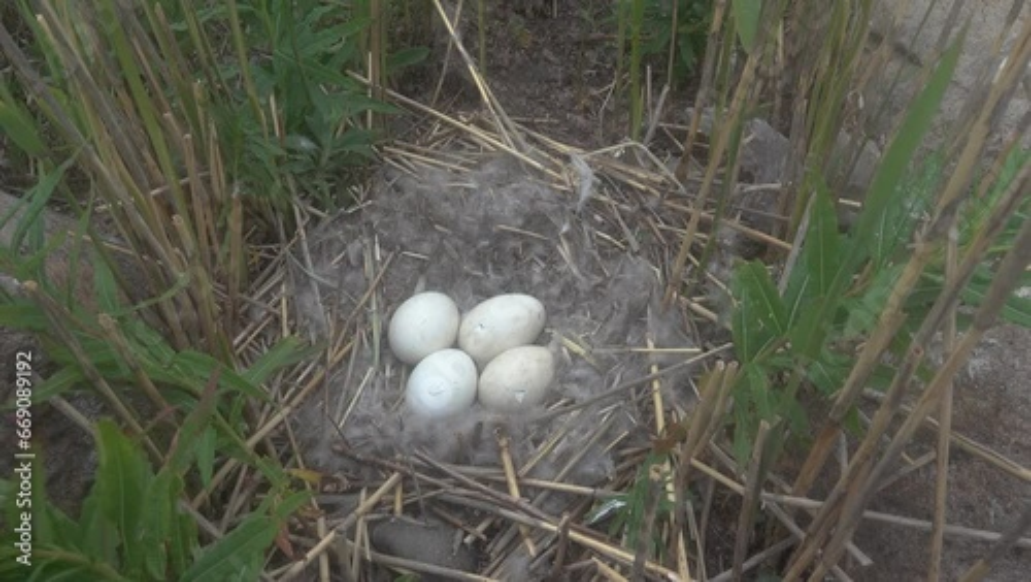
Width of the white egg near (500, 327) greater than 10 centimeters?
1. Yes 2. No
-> 2
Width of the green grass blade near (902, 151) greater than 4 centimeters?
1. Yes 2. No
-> 2
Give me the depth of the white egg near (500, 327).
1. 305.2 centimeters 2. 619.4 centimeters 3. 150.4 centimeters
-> 3
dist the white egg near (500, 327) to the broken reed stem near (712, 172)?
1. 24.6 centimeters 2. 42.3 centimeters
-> 1
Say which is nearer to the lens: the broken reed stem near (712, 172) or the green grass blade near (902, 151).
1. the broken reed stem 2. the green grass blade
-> 2
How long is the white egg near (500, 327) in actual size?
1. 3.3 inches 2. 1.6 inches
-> 1
